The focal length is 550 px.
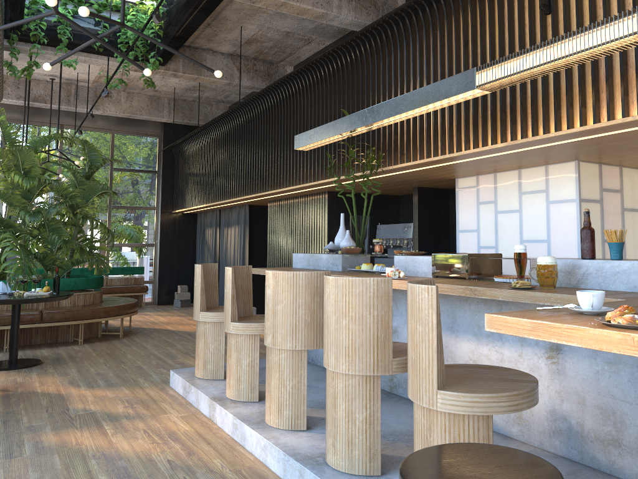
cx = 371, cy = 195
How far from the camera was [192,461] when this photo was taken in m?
3.29

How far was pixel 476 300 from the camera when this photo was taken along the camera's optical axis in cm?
357

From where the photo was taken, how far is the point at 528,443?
3168 millimetres

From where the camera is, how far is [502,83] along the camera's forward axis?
356 cm

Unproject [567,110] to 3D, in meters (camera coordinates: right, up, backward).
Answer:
(1.34, 0.58, -3.77)

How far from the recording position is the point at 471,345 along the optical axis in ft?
11.8

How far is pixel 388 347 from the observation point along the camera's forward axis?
276cm

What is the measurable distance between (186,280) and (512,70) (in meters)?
10.6

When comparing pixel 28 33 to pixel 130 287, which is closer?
pixel 28 33

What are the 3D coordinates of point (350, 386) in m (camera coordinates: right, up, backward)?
(-0.11, -0.96, -2.78)

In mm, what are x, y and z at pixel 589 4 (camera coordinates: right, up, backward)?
(1443, 1262, -3666)

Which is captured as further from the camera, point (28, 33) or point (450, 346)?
point (28, 33)

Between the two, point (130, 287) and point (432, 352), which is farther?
point (130, 287)

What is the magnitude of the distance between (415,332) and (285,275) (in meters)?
1.40

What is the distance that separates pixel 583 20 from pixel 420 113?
1.33 m

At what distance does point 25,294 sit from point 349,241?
144 inches

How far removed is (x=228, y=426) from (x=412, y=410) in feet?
4.13

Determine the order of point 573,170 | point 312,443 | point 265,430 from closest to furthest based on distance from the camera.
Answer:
point 312,443
point 265,430
point 573,170

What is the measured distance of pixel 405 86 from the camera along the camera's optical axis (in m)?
5.33

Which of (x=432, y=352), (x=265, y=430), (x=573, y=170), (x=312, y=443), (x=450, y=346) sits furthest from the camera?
(x=573, y=170)

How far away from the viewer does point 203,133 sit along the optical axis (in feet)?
34.8

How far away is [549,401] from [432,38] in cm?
325

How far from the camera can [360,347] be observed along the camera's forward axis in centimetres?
275
